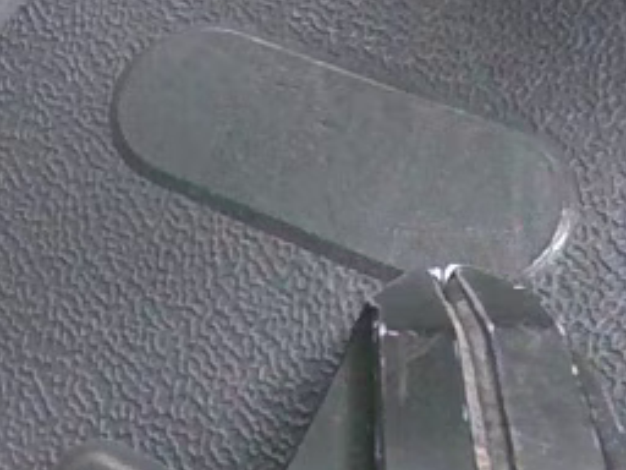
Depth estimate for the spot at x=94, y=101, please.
15.4 centimetres.

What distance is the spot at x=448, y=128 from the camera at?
13.3 centimetres.

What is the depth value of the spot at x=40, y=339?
13.3 centimetres.

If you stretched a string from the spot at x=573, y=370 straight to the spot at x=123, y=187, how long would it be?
8.1 centimetres.

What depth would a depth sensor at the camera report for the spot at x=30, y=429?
12.7 centimetres.

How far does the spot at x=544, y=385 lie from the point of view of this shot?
7.7 centimetres.

